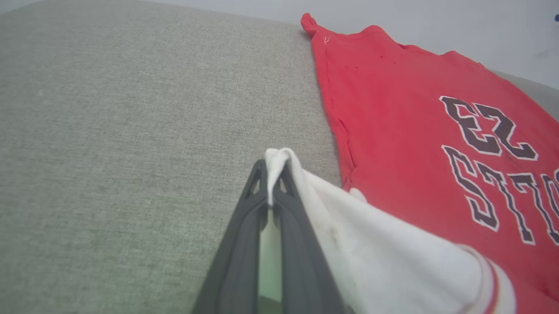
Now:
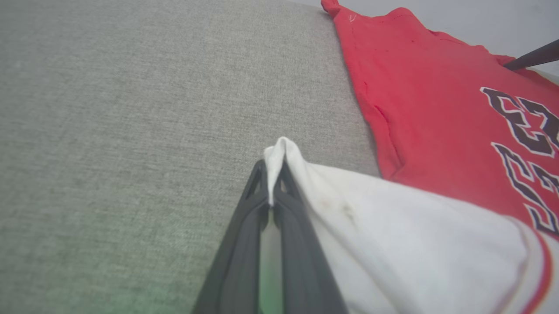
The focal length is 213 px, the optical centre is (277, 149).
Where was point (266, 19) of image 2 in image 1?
[251, 43]
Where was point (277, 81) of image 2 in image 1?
[259, 100]
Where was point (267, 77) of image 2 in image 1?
[251, 97]
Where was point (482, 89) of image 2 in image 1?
[441, 97]
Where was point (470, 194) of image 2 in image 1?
[416, 188]
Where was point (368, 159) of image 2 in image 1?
[332, 163]
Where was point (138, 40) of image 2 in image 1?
[141, 68]
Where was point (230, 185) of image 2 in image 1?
[221, 187]
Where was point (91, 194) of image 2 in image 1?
[113, 197]
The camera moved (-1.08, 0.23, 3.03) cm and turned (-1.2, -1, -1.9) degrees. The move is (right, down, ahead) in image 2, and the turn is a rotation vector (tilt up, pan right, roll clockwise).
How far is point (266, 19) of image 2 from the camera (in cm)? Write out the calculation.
Match in image 1: (251, 43)
Lens distortion: small
Corrected for the turn = (251, 43) rotated by (1.2, 1, 1.9) degrees = (258, 37)
Disparity in y = 37 − 19 = 18 px
Pixels from centre = 37 − 149 = -112 px
Depth = (focal length × move down − pixels from centre × move ahead) / disparity = (213 × 0.23 − (-112) × 3.03) / 18 = (48.99 − (-339.36)) / 18 = 388.35 / 18 = 21.6 cm
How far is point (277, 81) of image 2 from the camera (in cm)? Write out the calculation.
Match in image 1: (259, 100)
Lens distortion: small
Corrected for the turn = (259, 100) rotated by (1.2, 1, 1.9) degrees = (264, 95)
Disparity in y = 95 − 81 = 14 px
Pixels from centre = 95 − 149 = -54 px
Depth = (focal length × move down − pixels from centre × move ahead) / disparity = (213 × 0.23 − (-54) × 3.03) / 14 = (48.99 − (-163.62)) / 14 = 212.61 / 14 = 15.2 cm
